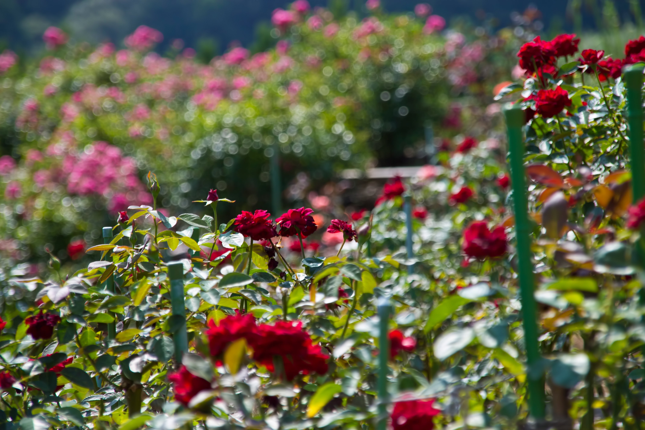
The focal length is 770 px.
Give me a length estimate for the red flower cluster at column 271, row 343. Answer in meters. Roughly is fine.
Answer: 0.2 m
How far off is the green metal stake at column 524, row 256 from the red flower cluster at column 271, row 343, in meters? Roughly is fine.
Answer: 0.4 m
